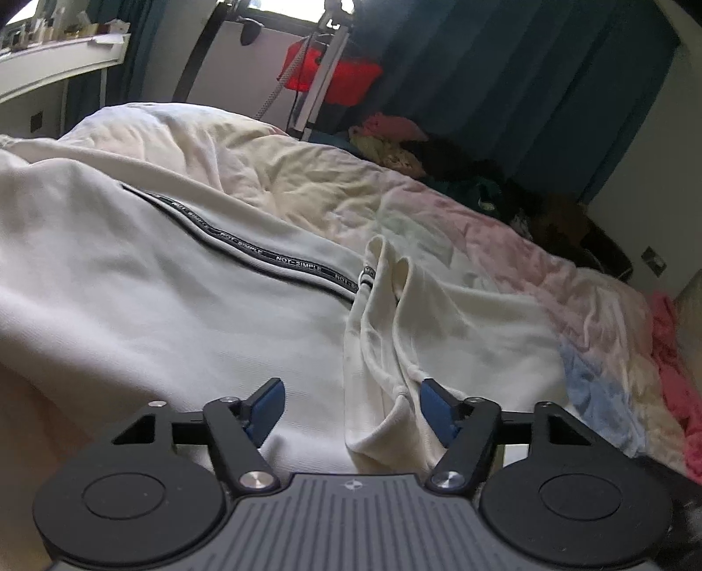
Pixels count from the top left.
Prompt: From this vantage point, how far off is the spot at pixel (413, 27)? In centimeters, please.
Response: 114.4 centimeters

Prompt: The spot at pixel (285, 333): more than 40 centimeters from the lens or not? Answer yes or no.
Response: no

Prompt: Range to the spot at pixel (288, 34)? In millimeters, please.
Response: 1195 millimeters

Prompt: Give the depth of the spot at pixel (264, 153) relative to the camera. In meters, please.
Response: 0.453 meters

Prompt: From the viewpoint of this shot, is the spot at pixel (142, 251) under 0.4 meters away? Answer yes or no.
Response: yes

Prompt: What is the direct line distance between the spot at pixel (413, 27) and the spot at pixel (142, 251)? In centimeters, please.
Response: 165.6 centimeters

